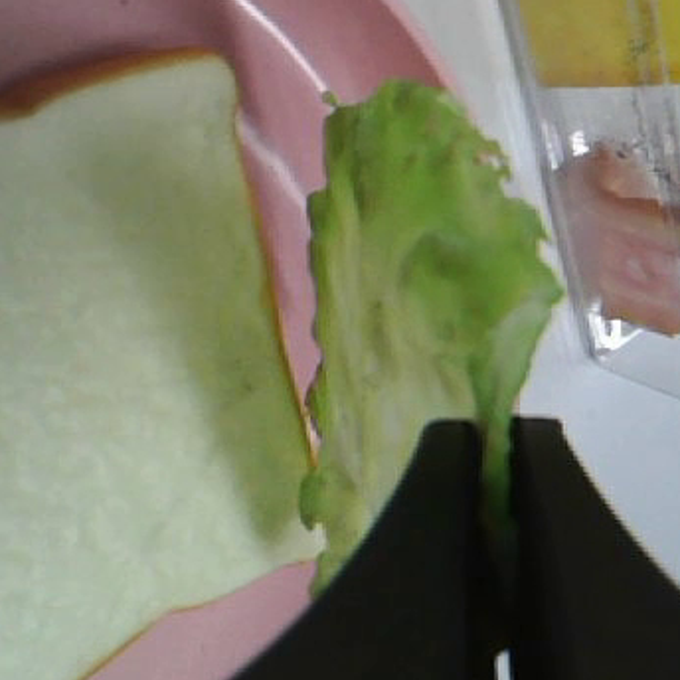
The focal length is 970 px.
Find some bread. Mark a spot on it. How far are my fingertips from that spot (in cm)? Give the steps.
Where the fingertips would meet: pixel (484, 489), depth ≈ 12.1 cm
Bread: pixel (82, 445), depth ≈ 16.4 cm
Ahead = object depth - fingertip depth = 16.4 - 12.1 = 4.3 cm
Right of the fingertips ≈ -6.7 cm
Down from the fingertips ≈ 0.4 cm
Straight-line distance = √(ahead² + right² + down²) = √(4.3² + (-6.7)² + 0.4²) = 8.0 cm
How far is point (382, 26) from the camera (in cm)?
19.9
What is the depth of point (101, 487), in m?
0.17
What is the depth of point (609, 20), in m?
0.24
